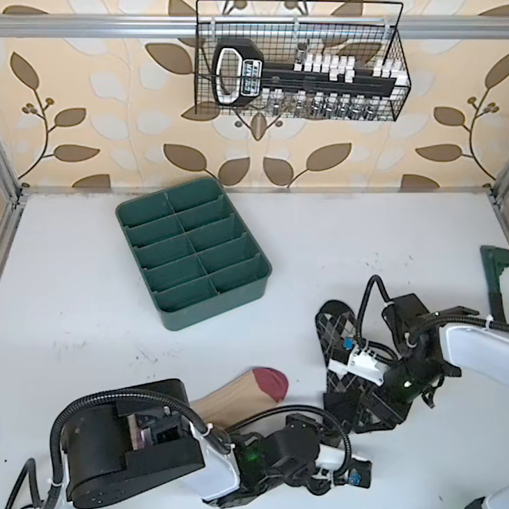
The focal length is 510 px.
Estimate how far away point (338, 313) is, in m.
0.989
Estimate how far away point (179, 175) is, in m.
1.198
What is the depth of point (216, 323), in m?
1.001
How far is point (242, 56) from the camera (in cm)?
82.2
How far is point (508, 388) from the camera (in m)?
0.569
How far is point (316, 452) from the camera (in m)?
0.679
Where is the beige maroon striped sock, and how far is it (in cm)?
(255, 390), 90.1 cm
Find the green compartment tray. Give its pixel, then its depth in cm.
(198, 252), 102.8 cm
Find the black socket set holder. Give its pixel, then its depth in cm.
(241, 74), 84.9 cm
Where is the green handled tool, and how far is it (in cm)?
(496, 259), 107.1 cm
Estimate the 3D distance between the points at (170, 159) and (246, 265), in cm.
34.8
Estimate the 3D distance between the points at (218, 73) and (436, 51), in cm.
44.1
